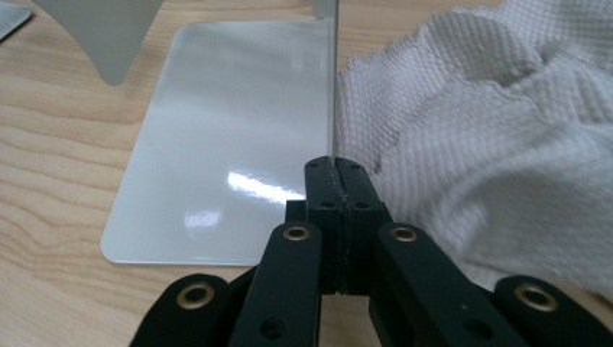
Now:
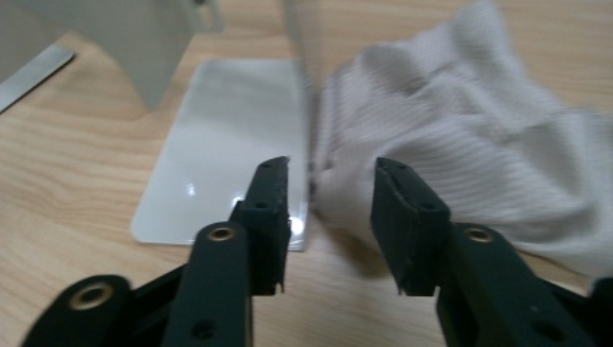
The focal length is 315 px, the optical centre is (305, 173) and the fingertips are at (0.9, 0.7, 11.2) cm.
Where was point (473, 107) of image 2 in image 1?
[606, 111]
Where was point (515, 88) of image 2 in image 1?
out of view
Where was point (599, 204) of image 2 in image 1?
out of view
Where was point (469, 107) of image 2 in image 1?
[600, 111]
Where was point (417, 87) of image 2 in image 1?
[519, 75]
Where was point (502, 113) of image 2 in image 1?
out of view
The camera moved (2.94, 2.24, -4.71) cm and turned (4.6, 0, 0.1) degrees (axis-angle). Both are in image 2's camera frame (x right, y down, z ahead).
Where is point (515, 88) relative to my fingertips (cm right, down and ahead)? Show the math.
Same point in image 1: out of view, so can't triangulate
Depth by eye ≈ 17.5 cm
Right of the camera = (x - centre x) × depth / focal length = (515 - 305) × 17.5 / 315 = 11.7 cm
Down from the camera = (y - centre y) × depth / focal length = (88 - 173) × 17.5 / 315 = -4.7 cm
From the fingertips = (right, down, depth) - fingertips = (11.7, -4.7, 17.5) - (0.9, 0.7, 11.2) = (10.8, -5.4, 6.3) cm
Between the fingers? no
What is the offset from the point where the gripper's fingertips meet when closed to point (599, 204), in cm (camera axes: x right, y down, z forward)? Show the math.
Same point in image 1: out of view, so can't triangulate
Depth by eye ≈ 12.6 cm
Right of the camera = (x - centre x) × depth / focal length = (599 - 305) × 12.6 / 315 = 11.8 cm
Down from the camera = (y - centre y) × depth / focal length = (204 - 173) × 12.6 / 315 = 1.2 cm
From the fingertips = (right, down, depth) - fingertips = (11.8, 1.2, 12.6) - (0.9, 0.7, 11.2) = (10.9, 0.5, 1.4) cm
Between the fingers? no
